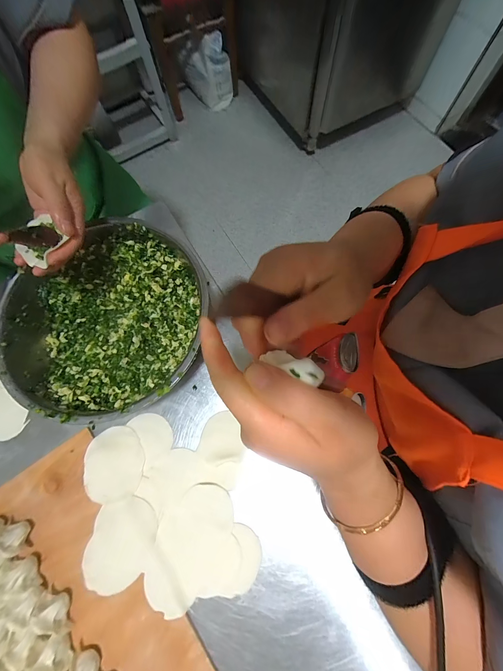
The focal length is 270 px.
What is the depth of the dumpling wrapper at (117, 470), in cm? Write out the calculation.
Opposite edges: (114, 426), (113, 502)
True span ≈ 10.4 cm
Span in pixels = √((114 - 113)² + (502 - 426)²) = 76 px
Distance = focal length · true span / span in pixels = 270 · 10.4 / 76 = 36.9 cm
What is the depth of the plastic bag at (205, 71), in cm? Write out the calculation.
Opposite edges: (201, 36), (224, 109)
True span ≈ 36.0 cm
Span in pixels = √((224 - 201)² + (109 - 36)²) = 77 px
Distance = focal length · true span / span in pixels = 270 · 36.0 / 77 = 126.2 cm
